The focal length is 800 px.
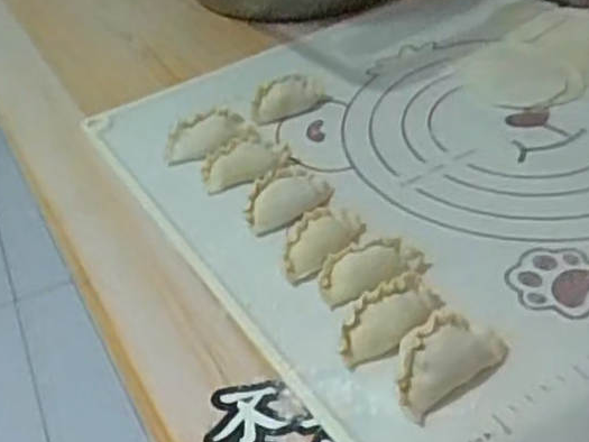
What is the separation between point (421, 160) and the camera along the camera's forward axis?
50.4 centimetres

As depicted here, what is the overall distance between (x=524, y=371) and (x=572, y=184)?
154 millimetres

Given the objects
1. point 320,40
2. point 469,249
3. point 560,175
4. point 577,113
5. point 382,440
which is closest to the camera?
point 382,440

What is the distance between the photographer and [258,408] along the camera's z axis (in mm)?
371

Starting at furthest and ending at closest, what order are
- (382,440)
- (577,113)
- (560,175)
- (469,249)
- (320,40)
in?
1. (320,40)
2. (577,113)
3. (560,175)
4. (469,249)
5. (382,440)

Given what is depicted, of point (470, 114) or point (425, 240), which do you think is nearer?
point (425, 240)

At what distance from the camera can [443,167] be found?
50.0cm

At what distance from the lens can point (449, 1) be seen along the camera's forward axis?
0.673 meters

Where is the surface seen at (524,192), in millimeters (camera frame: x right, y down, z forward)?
(135, -17, 477)

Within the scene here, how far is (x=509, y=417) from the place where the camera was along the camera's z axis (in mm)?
351

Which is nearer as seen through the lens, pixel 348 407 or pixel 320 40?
pixel 348 407

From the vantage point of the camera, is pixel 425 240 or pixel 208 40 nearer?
pixel 425 240

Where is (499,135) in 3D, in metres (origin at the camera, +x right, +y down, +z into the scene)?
(0.132, -0.055, 0.520)

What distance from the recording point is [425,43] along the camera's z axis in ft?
2.028

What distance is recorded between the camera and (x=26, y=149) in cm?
55.9

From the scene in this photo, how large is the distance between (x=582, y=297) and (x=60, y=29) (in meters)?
0.572

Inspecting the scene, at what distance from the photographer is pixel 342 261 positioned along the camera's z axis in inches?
16.29

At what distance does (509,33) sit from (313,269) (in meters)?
0.305

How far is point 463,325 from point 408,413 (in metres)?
0.052

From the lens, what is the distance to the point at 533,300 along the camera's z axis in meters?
0.407

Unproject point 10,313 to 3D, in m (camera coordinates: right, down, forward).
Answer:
(-0.439, 0.143, 1.220)

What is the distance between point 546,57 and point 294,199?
238 mm

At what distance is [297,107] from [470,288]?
0.673 ft
